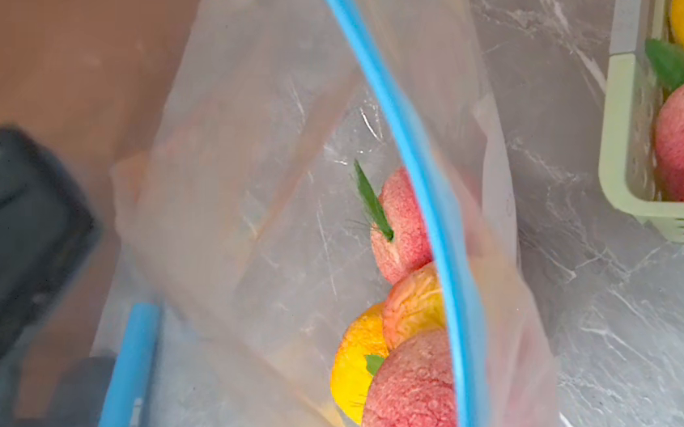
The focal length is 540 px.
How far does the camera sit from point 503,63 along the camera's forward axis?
35.0cm

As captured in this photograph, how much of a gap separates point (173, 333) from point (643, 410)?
13.31 inches

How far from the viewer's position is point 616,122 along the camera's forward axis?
0.680 feet

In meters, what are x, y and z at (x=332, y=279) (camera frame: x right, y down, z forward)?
(-0.004, 0.044, 0.391)

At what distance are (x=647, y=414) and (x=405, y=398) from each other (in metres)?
0.14

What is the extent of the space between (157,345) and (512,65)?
32.3cm

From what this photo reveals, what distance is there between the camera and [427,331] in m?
0.21

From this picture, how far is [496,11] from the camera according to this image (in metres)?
0.36

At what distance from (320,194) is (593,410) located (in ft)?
0.79

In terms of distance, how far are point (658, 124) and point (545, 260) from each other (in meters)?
0.10

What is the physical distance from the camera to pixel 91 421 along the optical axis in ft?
1.43

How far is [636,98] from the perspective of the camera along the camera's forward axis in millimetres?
209

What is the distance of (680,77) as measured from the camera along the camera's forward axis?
0.755 feet

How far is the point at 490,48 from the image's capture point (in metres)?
0.36

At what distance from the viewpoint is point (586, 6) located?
1.054ft

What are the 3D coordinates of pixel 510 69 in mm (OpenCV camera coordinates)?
(110, -87, 345)

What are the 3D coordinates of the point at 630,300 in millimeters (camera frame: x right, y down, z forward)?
(151, 42, 259)
